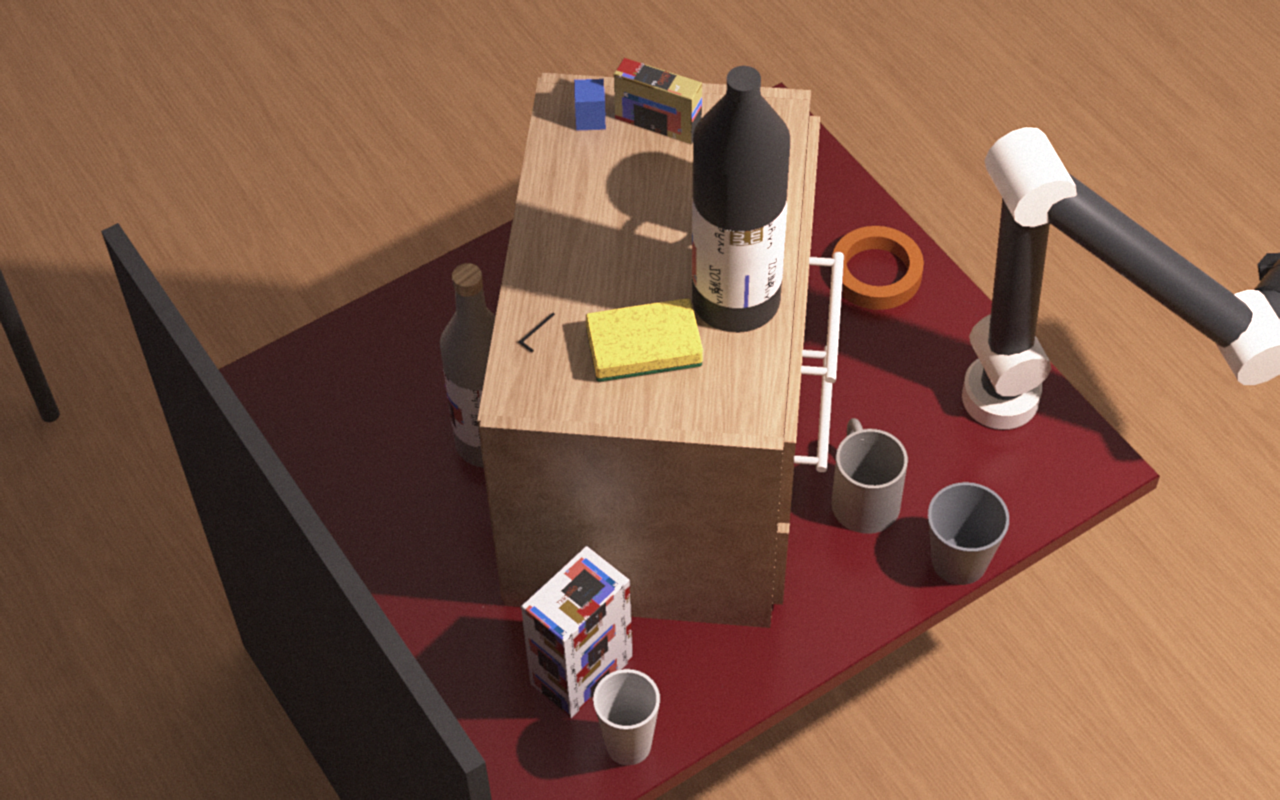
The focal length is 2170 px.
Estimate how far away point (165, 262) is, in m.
3.402
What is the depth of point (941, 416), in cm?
246.9
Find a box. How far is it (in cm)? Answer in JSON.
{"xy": [657, 100], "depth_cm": 222.2}
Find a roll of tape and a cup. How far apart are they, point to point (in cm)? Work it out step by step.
Roll of tape: pixel (887, 243), depth ≈ 259.8 cm
Cup: pixel (965, 531), depth ≈ 236.2 cm
Offset in the image plane ≈ 33.6 cm
Depth offset = 259.8 - 236.2 = 23.6 cm
Total distance = sqrt(offset in the image plane^2 + depth offset^2) = sqrt(33.6^2 + 23.6^2) = 41.1 cm
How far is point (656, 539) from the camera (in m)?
2.191
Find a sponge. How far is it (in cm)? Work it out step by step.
Position in the image: (643, 340)
Edges: (590, 348), (697, 331)
Span in the image = sqrt((697 - 590)^2 + (348 - 331)^2) = 108 px
True span ≈ 10.5 cm
Distance = focal length * true span / span in the image = 2170 * 10.5 / 108 = 211.0 cm
